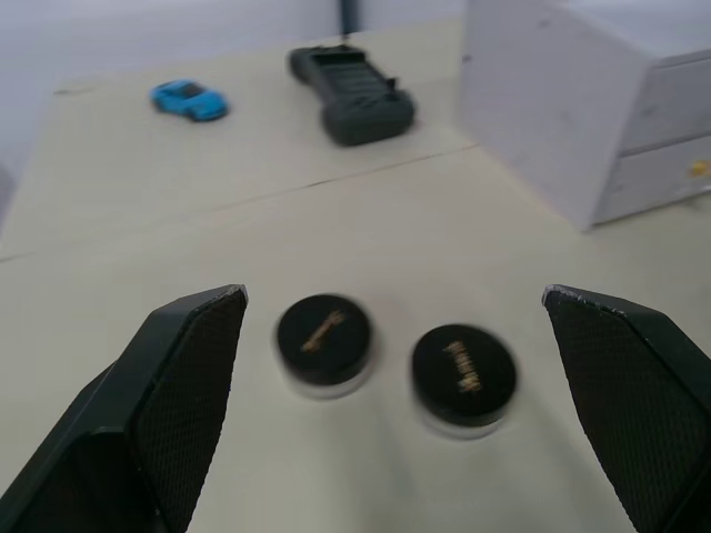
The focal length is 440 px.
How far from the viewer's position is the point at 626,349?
0.073 m

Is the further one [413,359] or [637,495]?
[413,359]

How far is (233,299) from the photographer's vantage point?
0.093 m

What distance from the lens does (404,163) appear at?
1.290 feet

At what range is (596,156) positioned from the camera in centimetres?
28.1

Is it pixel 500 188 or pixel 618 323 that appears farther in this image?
pixel 500 188

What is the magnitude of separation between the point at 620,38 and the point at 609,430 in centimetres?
26.0

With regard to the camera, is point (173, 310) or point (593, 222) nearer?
point (173, 310)

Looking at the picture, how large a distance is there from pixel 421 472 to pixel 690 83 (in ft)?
0.882

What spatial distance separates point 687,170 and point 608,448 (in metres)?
0.313

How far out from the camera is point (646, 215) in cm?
32.3

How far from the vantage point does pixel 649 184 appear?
0.984 feet

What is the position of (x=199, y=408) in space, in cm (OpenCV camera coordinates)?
(-2.6, 2.4, 7.3)

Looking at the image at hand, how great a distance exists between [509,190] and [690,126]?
0.123 metres

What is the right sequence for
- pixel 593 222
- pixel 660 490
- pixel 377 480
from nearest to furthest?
1. pixel 660 490
2. pixel 377 480
3. pixel 593 222

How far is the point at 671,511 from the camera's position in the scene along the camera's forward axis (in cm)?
6.1

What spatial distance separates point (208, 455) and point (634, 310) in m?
0.080

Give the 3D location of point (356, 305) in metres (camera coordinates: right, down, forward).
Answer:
(0.000, 0.023, 0.237)

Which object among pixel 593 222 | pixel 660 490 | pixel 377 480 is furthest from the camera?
pixel 593 222

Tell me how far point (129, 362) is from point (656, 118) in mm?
311

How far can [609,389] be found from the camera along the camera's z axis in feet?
0.249

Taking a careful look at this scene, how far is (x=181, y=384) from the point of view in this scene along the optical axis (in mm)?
67

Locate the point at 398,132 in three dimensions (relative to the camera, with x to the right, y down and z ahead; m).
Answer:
(0.042, -0.127, 0.423)
